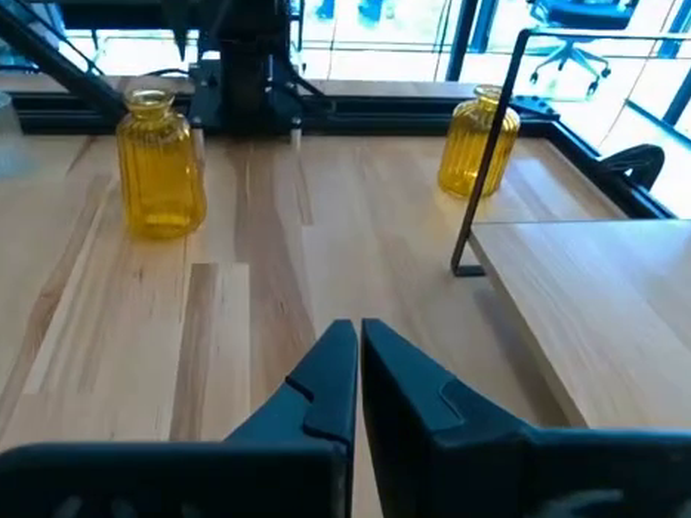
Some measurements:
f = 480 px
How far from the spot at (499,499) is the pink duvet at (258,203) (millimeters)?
I can't find the pink duvet in this picture.

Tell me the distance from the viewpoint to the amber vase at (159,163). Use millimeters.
354 mm

